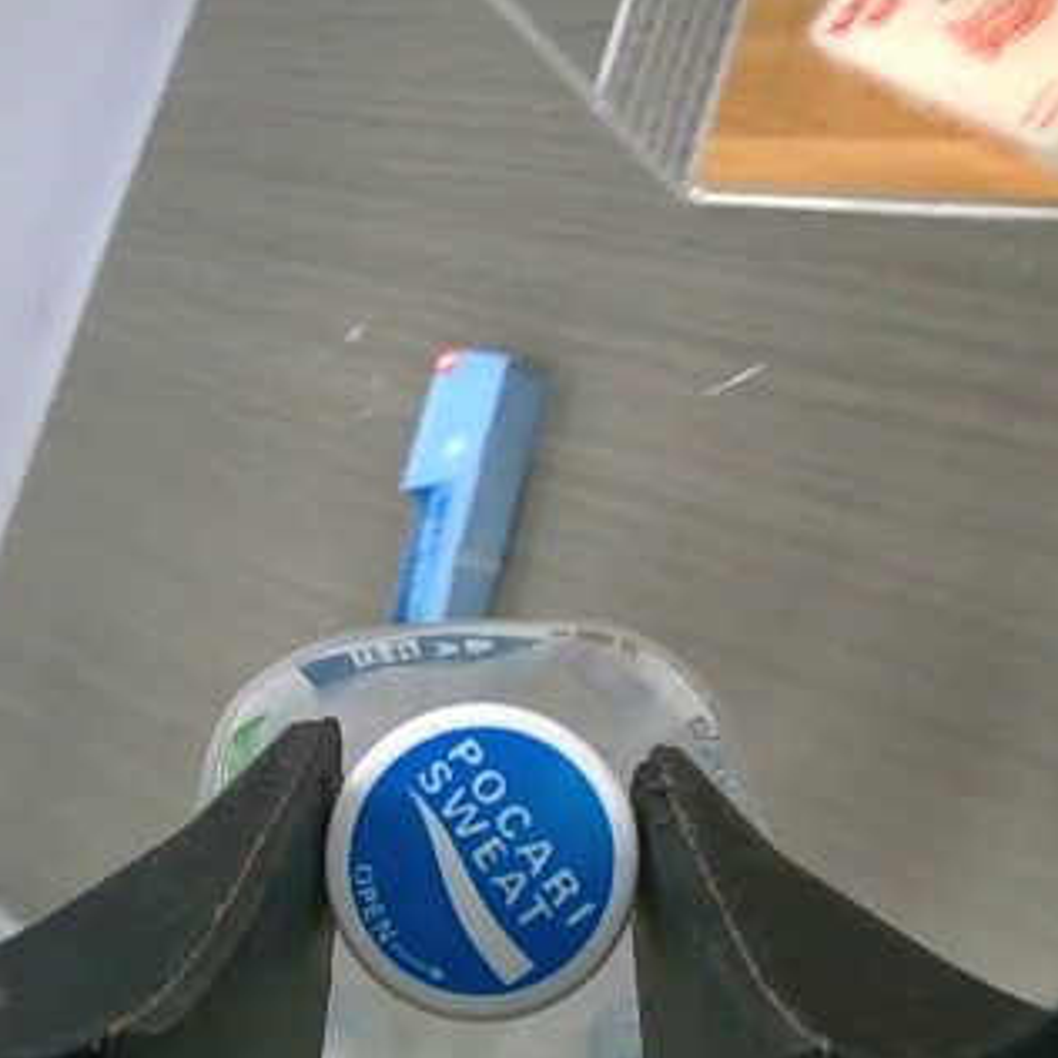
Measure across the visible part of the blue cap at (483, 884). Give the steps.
Physical span ~ 2.9 cm
Edge pixels: (483, 704), (483, 1019)
Span in the image = 1019 - 704 = 315 px
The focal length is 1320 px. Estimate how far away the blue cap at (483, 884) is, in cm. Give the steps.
Distance = focal length * physical span / span in the image = 1320 * 2.9 / 315 = 12.2 cm
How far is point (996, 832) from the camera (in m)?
0.430
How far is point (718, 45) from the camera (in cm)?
52.4
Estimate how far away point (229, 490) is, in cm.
66.6
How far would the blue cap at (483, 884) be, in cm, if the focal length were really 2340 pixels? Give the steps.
Distance = focal length * physical span / span in the image = 2340 * 2.9 / 315 = 21.5 cm
